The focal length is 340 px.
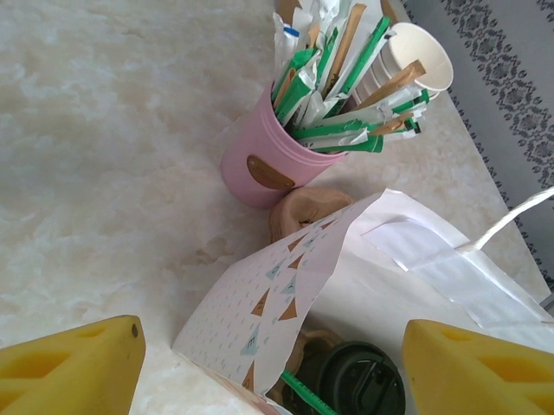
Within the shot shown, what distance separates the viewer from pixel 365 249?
0.23 meters

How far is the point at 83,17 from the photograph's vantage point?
42.8 cm

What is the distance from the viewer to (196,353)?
238 mm

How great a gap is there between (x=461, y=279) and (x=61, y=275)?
1.139 feet

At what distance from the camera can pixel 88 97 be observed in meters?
0.40

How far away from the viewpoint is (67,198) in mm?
356

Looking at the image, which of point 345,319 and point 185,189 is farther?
point 185,189

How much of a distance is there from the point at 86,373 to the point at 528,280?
759mm

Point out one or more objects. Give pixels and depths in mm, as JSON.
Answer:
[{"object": "lid", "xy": [359, 380], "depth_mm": 286}]

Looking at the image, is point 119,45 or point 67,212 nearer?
point 67,212

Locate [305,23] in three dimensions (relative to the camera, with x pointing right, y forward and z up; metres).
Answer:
(0.025, 0.247, 0.137)

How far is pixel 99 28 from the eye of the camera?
43.3 centimetres

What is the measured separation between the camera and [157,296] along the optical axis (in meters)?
0.36

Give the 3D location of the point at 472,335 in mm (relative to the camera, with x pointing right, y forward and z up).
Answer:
(47, 79, -30)

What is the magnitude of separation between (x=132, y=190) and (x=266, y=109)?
0.19 meters

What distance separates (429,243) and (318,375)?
6.35 inches

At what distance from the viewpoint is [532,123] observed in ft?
2.15

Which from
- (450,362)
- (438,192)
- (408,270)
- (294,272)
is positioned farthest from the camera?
(438,192)
